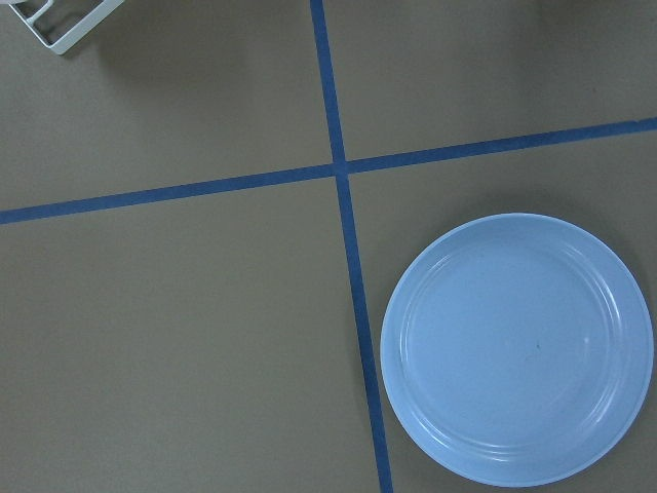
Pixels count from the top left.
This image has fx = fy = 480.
Operator: Looking at this photo, what's the depth of the empty light blue plate at (518, 348)?
Robot: About 376 millimeters
Operator: Please compute the straight-line distance between the empty light blue plate at (518, 348) and the point at (20, 151).
Robot: About 420 millimeters
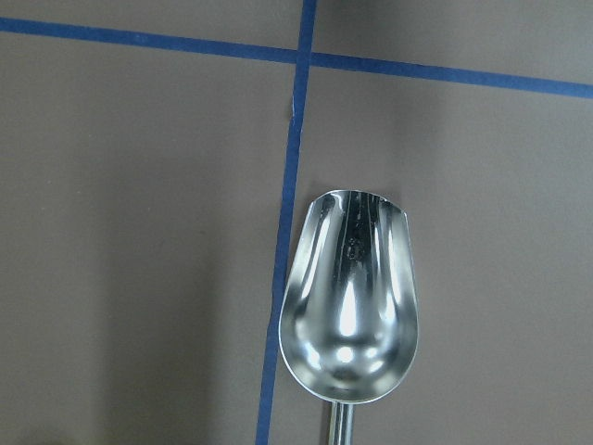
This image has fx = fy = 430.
Operator: Looking at this photo, what's the depth of the point at (271, 19)?
Robot: About 318 millimeters
Operator: Please compute the straight-line distance between the point at (72, 308) and the metal scoop at (350, 300).
Robot: About 215 millimeters
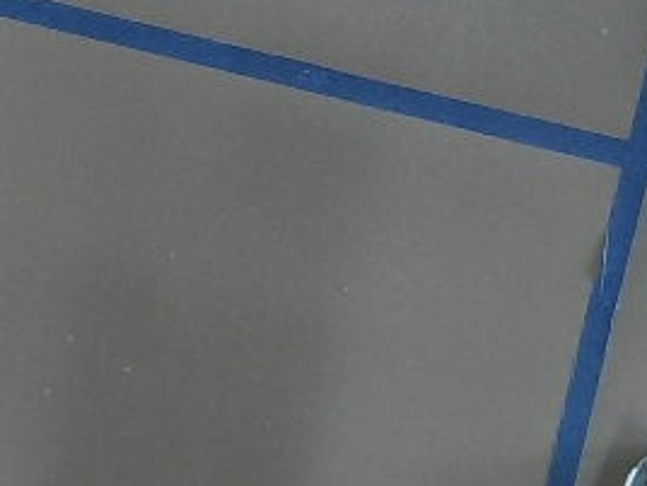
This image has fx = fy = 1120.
Operator: Looking at this photo, what's the depth of the point at (83, 105)?
Robot: About 408 millimeters
Operator: Please compute the straight-line distance between the point at (614, 100) and the point at (83, 105).
Robot: About 192 millimeters
